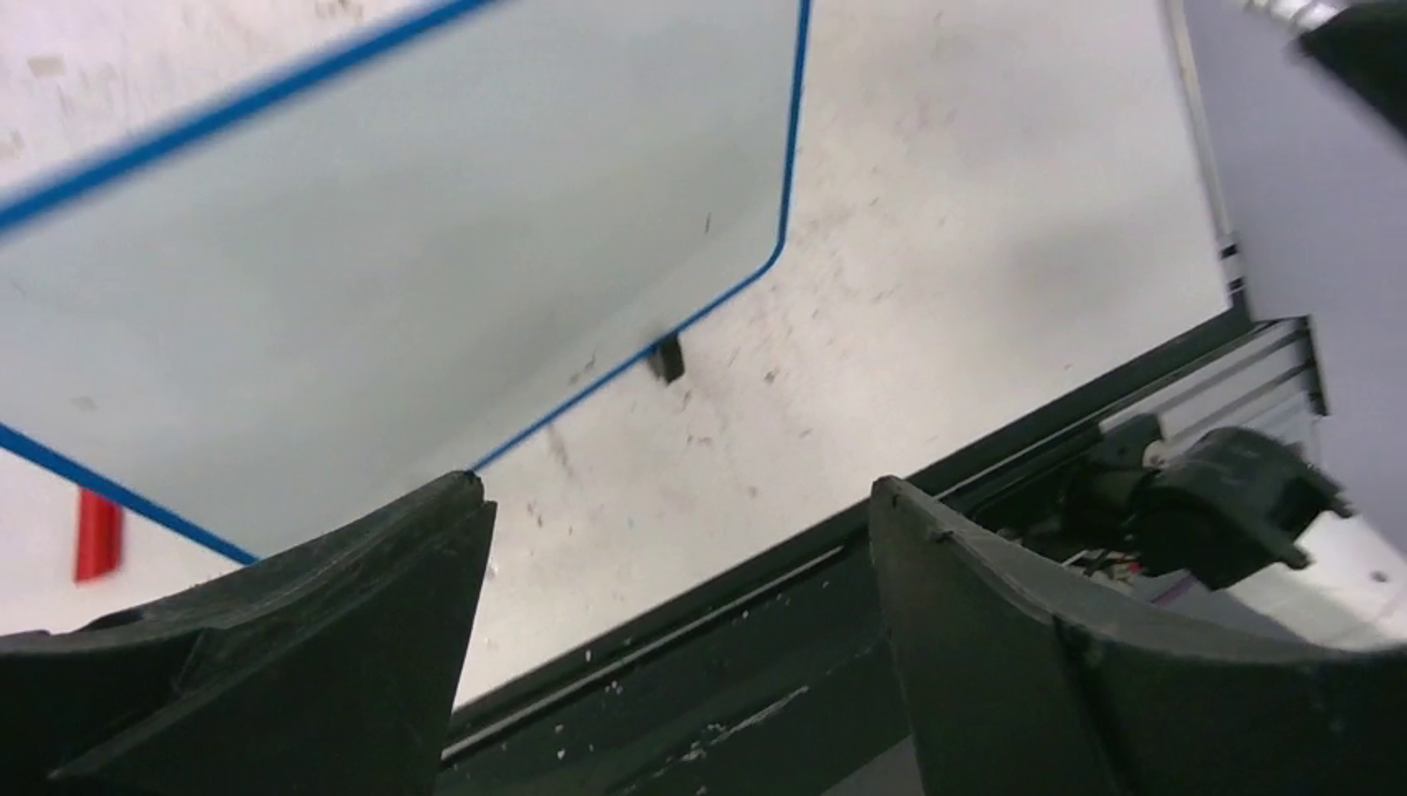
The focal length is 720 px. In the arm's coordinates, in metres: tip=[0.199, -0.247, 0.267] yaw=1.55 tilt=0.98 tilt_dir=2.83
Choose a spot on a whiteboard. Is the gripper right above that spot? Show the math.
Whiteboard: pixel (334, 282)
Going straight down, the gripper lands at: (509, 453)
Error right in the picture ≈ -0.074 m
Error up in the picture ≈ 0.059 m
Picture right, in the arm's axes = (cos(yaw), sin(yaw)) = (cos(1.55), sin(1.55)) = (0.021, 1.000)
Picture up, in the arm's axes = (-sin(yaw), cos(yaw)) = (-1.000, 0.021)
Move = error right × picture right + error up × picture up = -0.074 × (0.021, 1.000) + 0.059 × (-1.000, 0.021) = (-0.061, -0.073) m
New position = tip + move = (0.199, -0.247) + (-0.061, -0.073) = (0.138, -0.320) m
Distance to move = √((-0.061)² + (-0.073)²) = 0.095 m
Lined up (within 0.02 m)? 0.095 ≥ 0.02, so no
